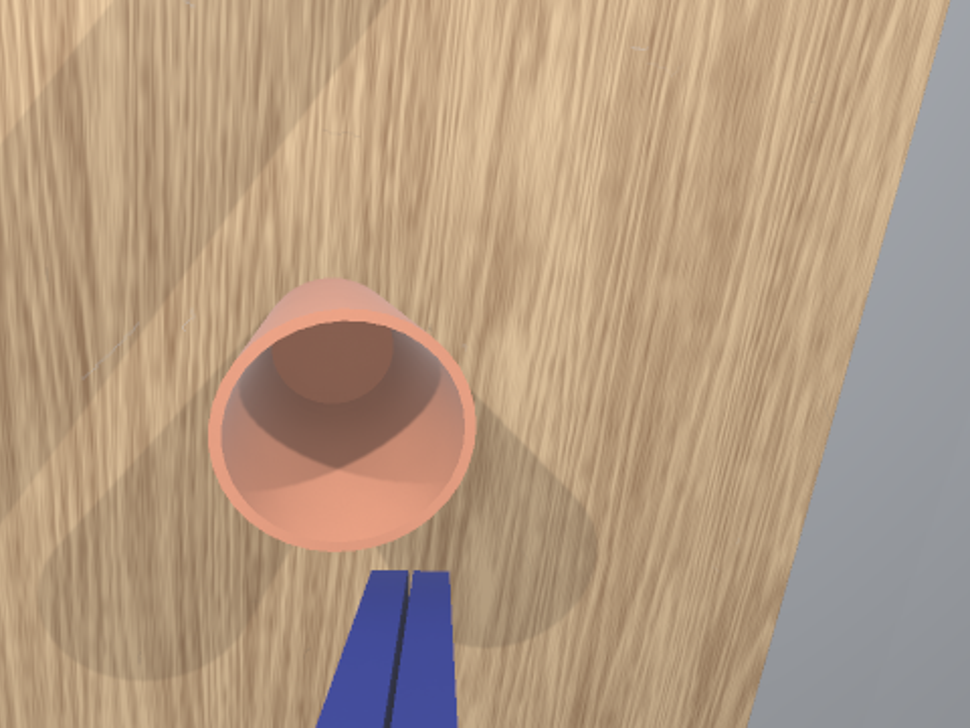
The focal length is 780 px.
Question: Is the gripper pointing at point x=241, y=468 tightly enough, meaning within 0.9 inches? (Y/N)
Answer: N

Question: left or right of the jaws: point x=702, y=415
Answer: right

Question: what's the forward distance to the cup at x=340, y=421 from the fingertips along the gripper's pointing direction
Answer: 4.9 inches

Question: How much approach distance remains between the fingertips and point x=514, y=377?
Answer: 6.1 inches

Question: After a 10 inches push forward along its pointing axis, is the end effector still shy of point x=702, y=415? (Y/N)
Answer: N

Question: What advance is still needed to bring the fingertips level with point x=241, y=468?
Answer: 2.7 inches

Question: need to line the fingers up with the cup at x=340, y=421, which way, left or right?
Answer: left

